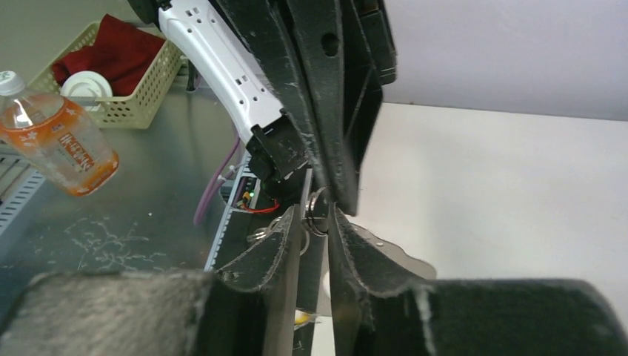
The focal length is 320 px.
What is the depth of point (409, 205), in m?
0.52
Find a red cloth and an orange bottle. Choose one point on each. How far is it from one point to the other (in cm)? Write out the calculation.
Red cloth: pixel (121, 55), depth ≈ 68.3 cm
Orange bottle: pixel (49, 129), depth ≈ 43.1 cm
Difference across the image ≈ 20.7 cm
Depth difference = 68.3 - 43.1 = 25.2 cm
Straight-line distance = √(difference across the image² + depth difference²) = √(20.7² + 25.2²) = 32.6 cm
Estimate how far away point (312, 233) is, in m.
0.49
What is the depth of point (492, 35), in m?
0.59
